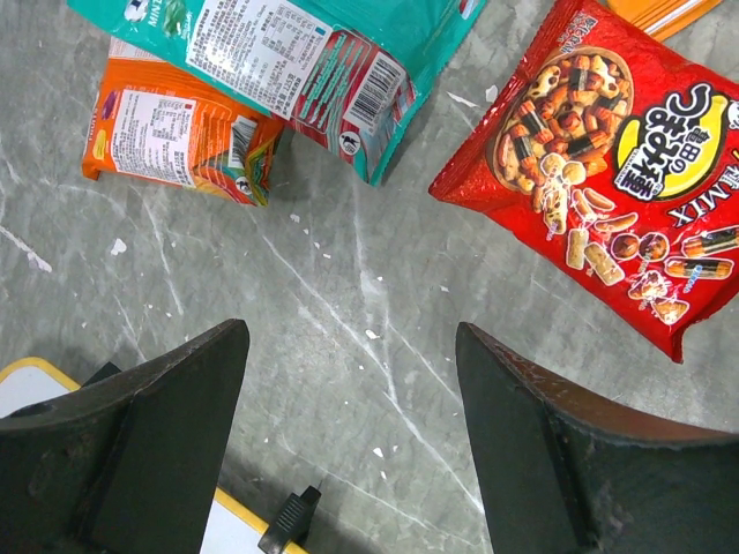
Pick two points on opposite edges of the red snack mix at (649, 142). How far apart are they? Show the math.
True size ≈ 10.4 cm
Opposite edges: (562, 271), (701, 67)
Apparent size = √((701 − 562)² + (271 − 67)²) = 247 px
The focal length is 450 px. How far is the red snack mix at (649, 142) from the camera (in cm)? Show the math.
Distance = focal length × true size ÷ apparent size = 450 × 10.4 ÷ 247 = 18.9 cm
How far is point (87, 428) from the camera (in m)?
0.067
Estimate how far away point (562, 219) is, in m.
0.199
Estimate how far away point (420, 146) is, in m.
0.247
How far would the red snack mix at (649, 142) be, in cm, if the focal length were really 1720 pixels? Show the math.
Distance = focal length × true size ÷ apparent size = 1720 × 10.4 ÷ 247 = 72.4 cm
